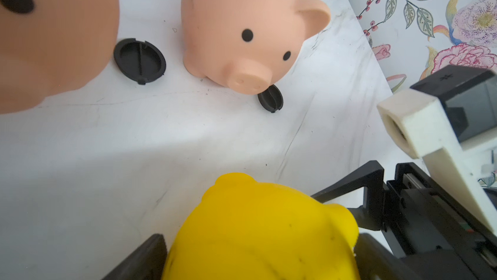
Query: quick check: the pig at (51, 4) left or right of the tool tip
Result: Left.
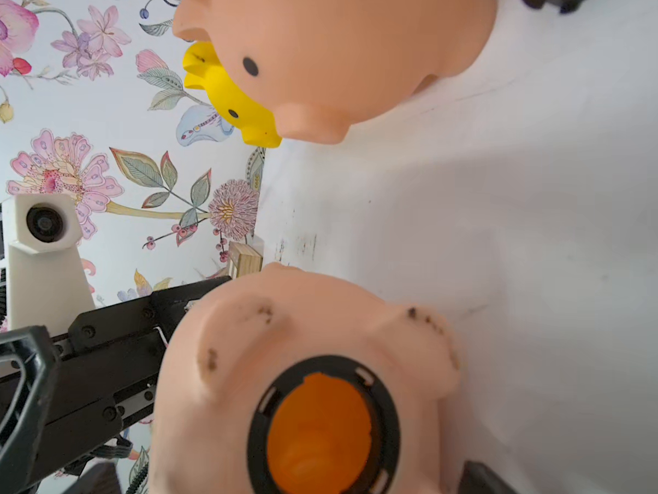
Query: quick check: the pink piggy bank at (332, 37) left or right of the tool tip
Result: Right.
